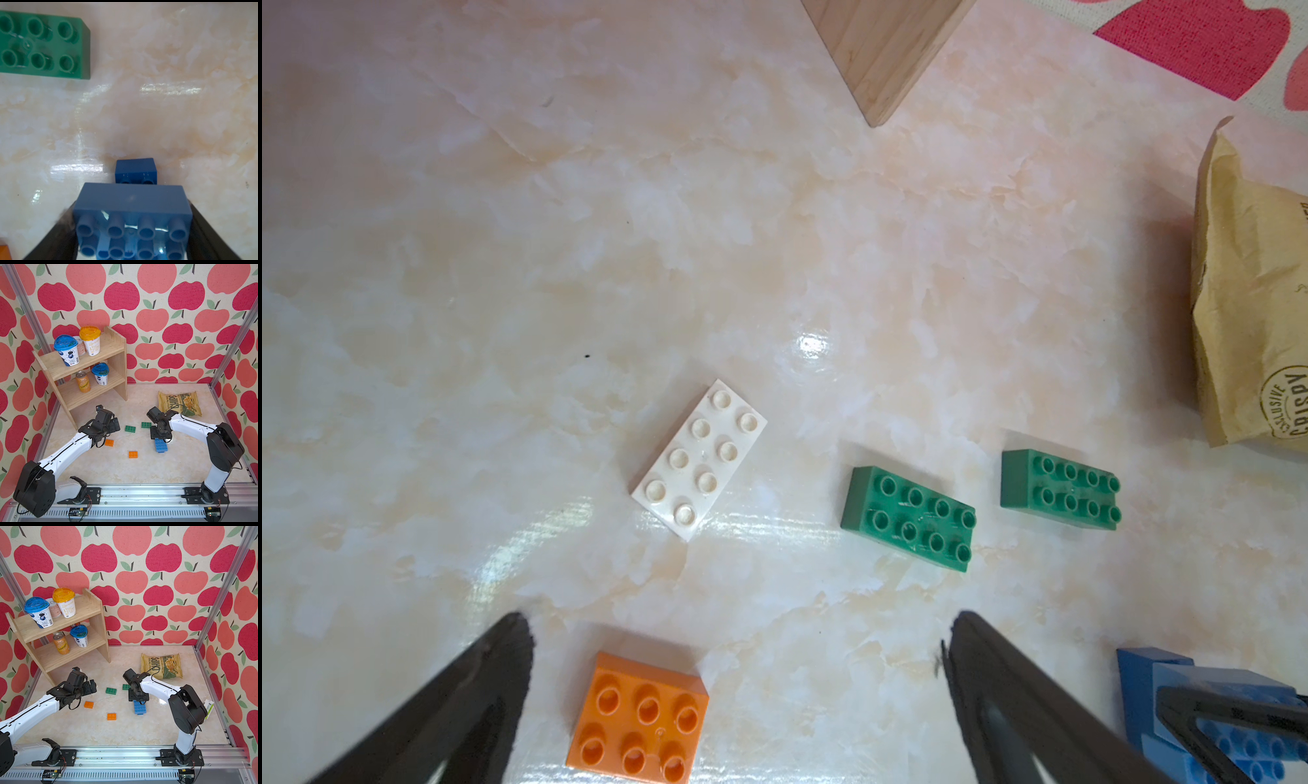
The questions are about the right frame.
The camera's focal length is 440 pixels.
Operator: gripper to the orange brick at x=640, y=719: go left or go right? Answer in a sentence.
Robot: For alignment with the orange brick at x=640, y=719, the direction of travel is left.
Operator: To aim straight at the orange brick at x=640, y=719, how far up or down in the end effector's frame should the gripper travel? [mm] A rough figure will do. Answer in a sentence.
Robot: Measured in the wrist cam image, the orange brick at x=640, y=719's vertical distance from the end effector's aim line is 99 mm down.
